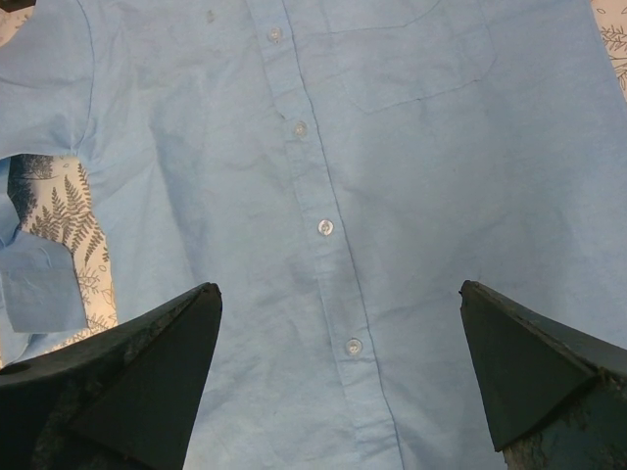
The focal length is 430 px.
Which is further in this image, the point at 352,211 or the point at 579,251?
the point at 352,211

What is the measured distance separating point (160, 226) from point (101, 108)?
13.8 cm

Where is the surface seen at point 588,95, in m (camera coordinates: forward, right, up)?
(0.279, 0.190, 0.096)

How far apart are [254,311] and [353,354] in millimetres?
85

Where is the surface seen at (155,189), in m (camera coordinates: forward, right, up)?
(0.374, -0.136, 0.039)

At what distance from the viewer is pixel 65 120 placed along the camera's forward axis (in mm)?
422

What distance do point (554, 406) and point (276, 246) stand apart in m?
0.268

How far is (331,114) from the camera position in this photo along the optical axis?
33.7 cm

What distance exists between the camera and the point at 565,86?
285mm

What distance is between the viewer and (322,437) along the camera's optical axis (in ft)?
0.986

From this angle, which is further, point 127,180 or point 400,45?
point 127,180

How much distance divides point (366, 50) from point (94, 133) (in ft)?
0.862

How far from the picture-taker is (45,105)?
431mm

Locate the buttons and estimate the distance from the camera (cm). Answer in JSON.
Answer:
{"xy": [324, 227], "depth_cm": 32.6}

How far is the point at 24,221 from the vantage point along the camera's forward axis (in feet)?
1.437

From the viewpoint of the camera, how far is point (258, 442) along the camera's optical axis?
312 millimetres

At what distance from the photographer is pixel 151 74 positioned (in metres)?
0.394

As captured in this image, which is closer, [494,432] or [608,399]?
[608,399]
